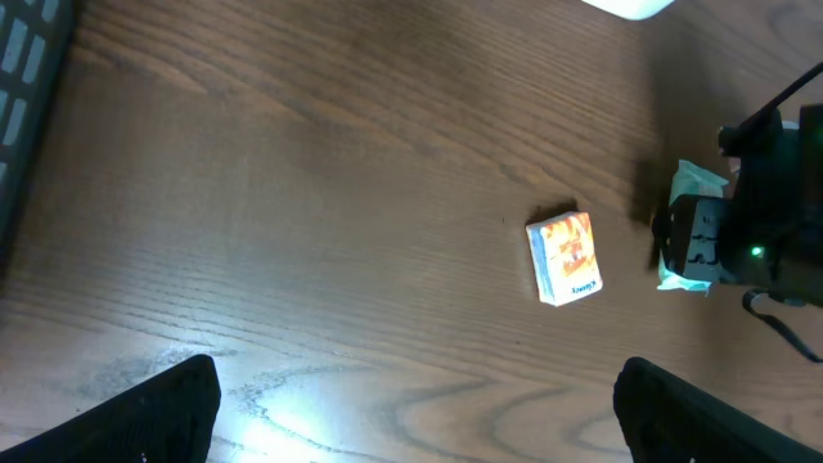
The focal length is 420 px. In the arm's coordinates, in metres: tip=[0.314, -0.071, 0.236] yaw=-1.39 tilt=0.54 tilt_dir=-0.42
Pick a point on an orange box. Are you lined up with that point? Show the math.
Orange box: pixel (561, 238)
Spot straight below the gripper: (312, 269)
Gap right in the picture ≈ 0.207 m
Gap up in the picture ≈ 0.025 m
Picture right, in the arm's axes = (cos(yaw), sin(yaw)) = (cos(-1.39), sin(-1.39)) = (0.180, -0.984)
Picture up, in the arm's axes = (-sin(yaw), cos(yaw)) = (0.984, 0.180)
Move = gap right × picture right + gap up × picture up = 0.207 × (0.180, -0.984) + 0.025 × (0.984, 0.180) = (0.062, -0.199) m
Target = tip + move = (0.314, -0.071) + (0.062, -0.199) = (0.376, -0.270) m
Length of the move = √(0.062² + (-0.199)²) = 0.208 m
Lined up (within 0.02 m)? 0.208 ≥ 0.02, so no
